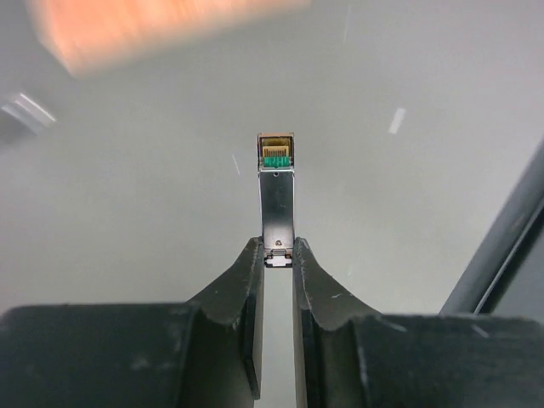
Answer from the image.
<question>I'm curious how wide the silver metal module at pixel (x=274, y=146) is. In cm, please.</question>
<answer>About 1.3 cm</answer>
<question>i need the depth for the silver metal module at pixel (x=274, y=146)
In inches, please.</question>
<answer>About 4.8 in</answer>
